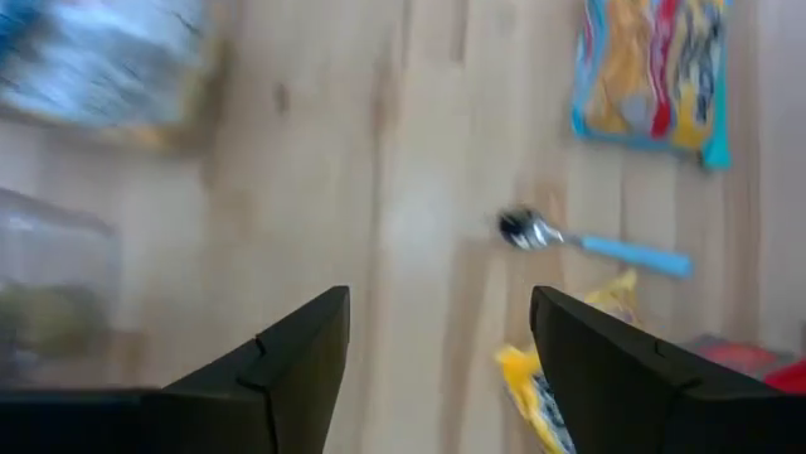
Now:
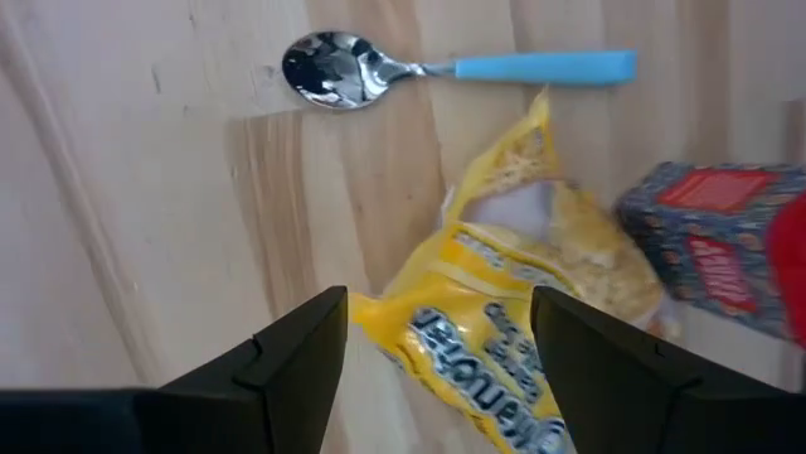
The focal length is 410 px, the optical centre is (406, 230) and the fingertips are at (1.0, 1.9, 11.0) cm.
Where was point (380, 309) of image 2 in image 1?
[522, 361]
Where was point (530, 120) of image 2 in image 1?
[622, 282]
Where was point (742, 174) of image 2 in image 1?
[754, 350]
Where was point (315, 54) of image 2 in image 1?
[514, 215]
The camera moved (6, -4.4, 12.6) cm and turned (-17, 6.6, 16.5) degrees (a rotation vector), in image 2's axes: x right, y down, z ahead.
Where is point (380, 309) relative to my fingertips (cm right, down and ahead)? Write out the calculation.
Match in image 1: (522, 361)
Lens distortion: small
Corrected for the turn = (522, 361) rotated by (17, -6.6, -16.5) degrees = (483, 206)
Parallax in x = 483 − 380 = 103 px
Pixels from centre = 483 − 406 = 77 px
Depth = (focal length × move right − pixels from centre × move ahead) ÷ parallax = (410 × 6 − 77 × 12.6) ÷ 103 = (2460 − 970.2) ÷ 103 = 1489.8 ÷ 103 = 14.5 cm
Right of the camera = (x − centre x) × depth ÷ focal length = (380 − 406) × 14.5 ÷ 410 = -0.9 cm
Down from the camera = (y − centre y) × depth ÷ focal length = (309 − 230) × 14.5 ÷ 410 = 2.8 cm
From the fingertips = (right, down, depth) − fingertips = (-0.9, 2.8, 14.5) − (1.0, 1.9, 11.0) = (-1.9, 0.9, 3.5) cm
Between the fingers? no
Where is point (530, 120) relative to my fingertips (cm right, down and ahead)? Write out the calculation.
Match in image 1: (622, 282)
Lens distortion: small, but the point shifts too little to triangulate reliably
Depth ≈ 16.5 cm
Right of the camera = (x − centre x) × depth ÷ focal length = (530 − 406) × 16.5 ÷ 410 = 5.0 cm
Down from the camera = (y − centre y) × depth ÷ focal length = (120 − 230) × 16.5 ÷ 410 = -4.4 cm
From the fingertips = (right, down, depth) − fingertips = (5.0, -4.4, 16.5) − (1.0, 1.9, 11.0) = (4.0, -6.3, 5.5) cm
Between the fingers? no
